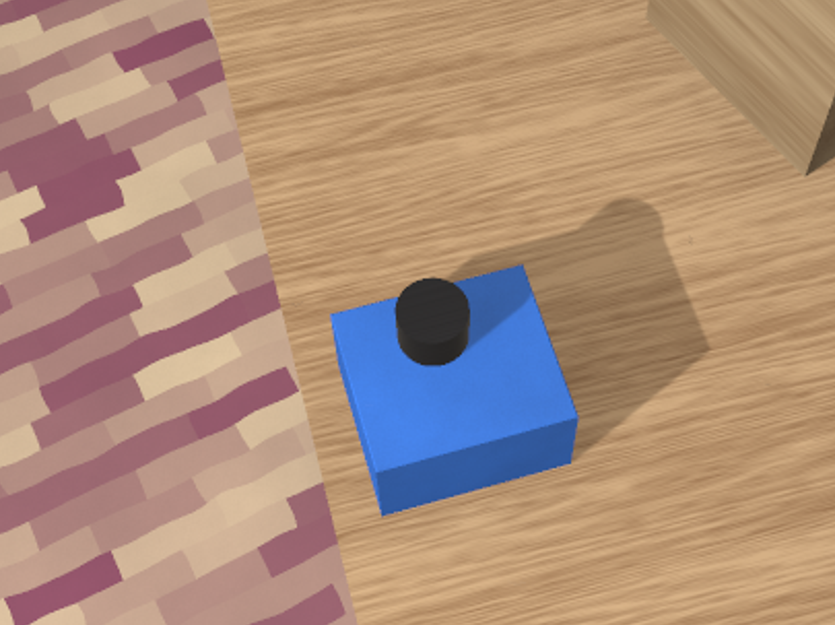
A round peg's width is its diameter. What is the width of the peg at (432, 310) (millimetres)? 23 millimeters
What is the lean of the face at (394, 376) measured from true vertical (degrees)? 90°
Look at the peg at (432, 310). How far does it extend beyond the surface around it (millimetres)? 16 millimeters
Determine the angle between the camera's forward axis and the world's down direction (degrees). 28°
